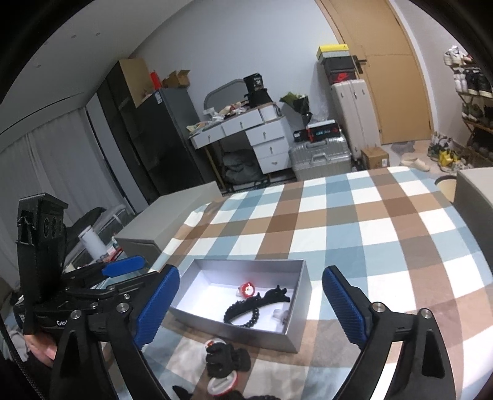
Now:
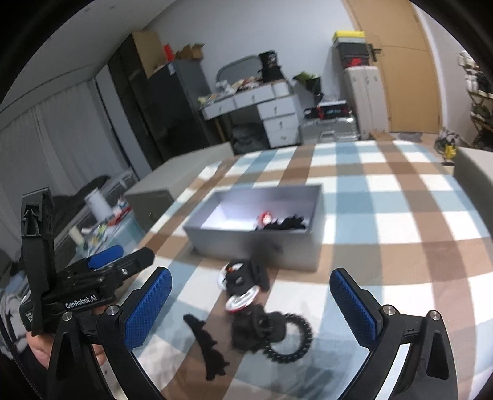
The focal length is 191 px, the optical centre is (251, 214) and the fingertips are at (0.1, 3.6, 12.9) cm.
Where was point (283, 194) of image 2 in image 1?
[265, 266]
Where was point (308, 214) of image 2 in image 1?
[291, 286]
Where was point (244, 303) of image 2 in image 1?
[223, 389]
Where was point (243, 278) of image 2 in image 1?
[222, 364]
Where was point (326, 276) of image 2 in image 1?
[307, 359]
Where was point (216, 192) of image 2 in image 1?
[196, 260]
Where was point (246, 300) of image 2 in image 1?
[226, 386]
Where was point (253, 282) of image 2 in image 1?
[231, 367]
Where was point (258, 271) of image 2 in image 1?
[236, 359]
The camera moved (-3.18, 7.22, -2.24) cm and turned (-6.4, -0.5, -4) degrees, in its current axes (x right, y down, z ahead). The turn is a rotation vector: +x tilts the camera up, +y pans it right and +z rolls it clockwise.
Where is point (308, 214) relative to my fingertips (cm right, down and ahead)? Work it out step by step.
Match in image 1: (291, 286)
Lens distortion: too large to triangulate
Depth ≈ 27.5 cm
Right of the camera ≈ 8.4 cm
Down from the camera ≈ 0.1 cm
From the fingertips = (right, down, depth) - fingertips = (8.4, 0.1, 27.5) - (0.1, 3.6, 12.9) = (8.3, -3.5, 14.6) cm
Between the fingers? no
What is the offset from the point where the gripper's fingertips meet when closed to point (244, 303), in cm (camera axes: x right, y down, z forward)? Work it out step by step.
Match in image 1: (223, 389)
Lens distortion: too large to triangulate
Depth ≈ 16.4 cm
Right of the camera ≈ -0.7 cm
Down from the camera ≈ 8.4 cm
From the fingertips = (right, down, depth) - fingertips = (-0.7, 8.4, 16.4) - (0.1, 3.6, 12.9) = (-0.8, 4.8, 3.5) cm
Between the fingers? no
